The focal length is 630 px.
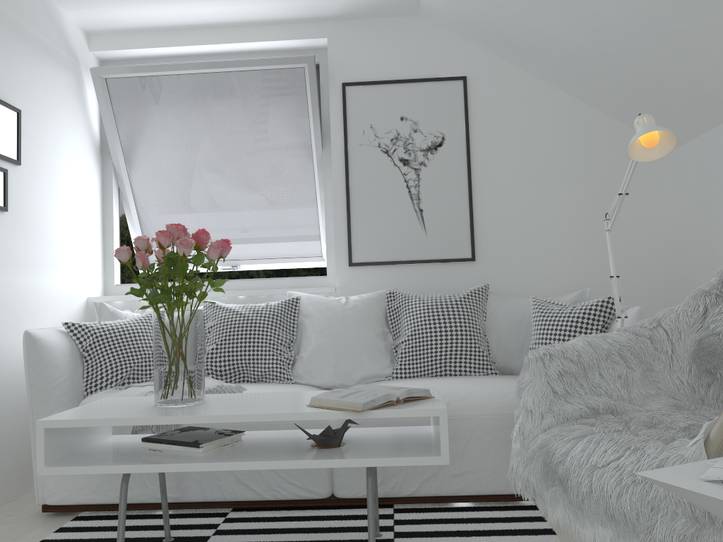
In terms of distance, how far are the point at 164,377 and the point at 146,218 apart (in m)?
2.28

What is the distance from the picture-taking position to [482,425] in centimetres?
246

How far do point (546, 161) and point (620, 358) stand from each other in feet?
6.48

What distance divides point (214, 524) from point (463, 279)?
1.88m

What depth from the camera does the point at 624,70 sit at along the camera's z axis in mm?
3048

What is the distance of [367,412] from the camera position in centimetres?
180

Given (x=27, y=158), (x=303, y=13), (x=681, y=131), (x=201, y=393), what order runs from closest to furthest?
(x=201, y=393) < (x=27, y=158) < (x=681, y=131) < (x=303, y=13)

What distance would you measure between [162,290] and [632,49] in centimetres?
230

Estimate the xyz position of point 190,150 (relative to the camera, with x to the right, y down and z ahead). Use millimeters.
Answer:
(-1042, -736, 3828)

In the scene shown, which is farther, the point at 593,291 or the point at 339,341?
the point at 593,291

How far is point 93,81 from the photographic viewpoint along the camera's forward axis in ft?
11.9

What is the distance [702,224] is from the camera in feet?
10.7

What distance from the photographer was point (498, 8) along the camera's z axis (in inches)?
123

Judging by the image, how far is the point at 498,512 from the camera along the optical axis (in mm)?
2392

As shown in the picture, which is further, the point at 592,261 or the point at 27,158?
the point at 592,261

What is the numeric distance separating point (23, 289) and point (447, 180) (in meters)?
2.27

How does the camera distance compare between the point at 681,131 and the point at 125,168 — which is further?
the point at 125,168

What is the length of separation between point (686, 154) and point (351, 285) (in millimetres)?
1969

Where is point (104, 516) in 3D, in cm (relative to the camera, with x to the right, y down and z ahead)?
(-104, 99, 252)

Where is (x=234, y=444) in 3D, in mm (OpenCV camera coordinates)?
(-406, 556, 2008)

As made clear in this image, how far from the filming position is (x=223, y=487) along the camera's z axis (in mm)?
2497

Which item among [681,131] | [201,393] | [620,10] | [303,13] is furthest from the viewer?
[303,13]

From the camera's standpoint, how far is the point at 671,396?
1.82m
